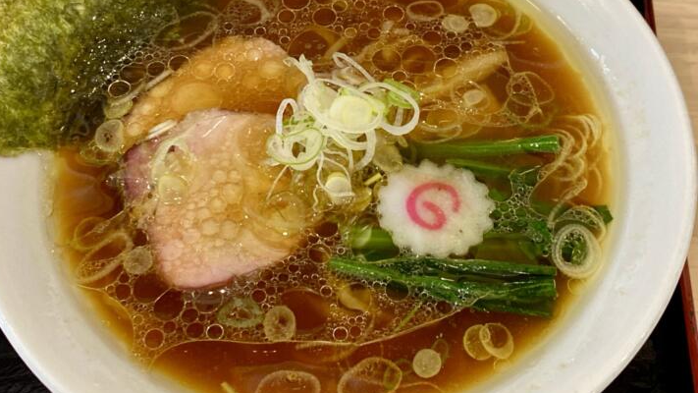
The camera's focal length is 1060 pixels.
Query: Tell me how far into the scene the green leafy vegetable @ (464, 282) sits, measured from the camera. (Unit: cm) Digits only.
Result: 29.5
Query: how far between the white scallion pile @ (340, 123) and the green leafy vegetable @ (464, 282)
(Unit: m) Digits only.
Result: 0.058
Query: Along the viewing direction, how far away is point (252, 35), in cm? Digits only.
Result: 35.4
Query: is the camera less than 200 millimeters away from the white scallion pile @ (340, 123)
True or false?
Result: False
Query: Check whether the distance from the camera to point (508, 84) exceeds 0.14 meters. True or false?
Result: True
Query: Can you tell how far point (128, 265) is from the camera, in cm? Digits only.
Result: 30.6
